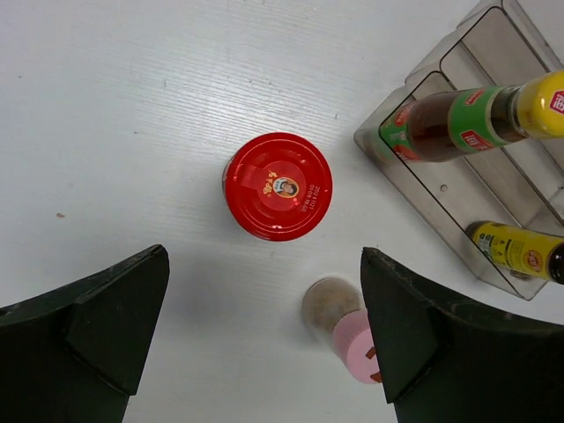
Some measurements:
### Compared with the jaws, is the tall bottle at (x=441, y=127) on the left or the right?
I'm going with right.

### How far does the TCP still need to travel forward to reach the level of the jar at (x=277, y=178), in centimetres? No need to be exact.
Still 6 cm.

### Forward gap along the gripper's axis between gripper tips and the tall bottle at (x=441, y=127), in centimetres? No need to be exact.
Something like 11 cm.

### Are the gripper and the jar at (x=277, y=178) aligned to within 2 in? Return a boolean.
true

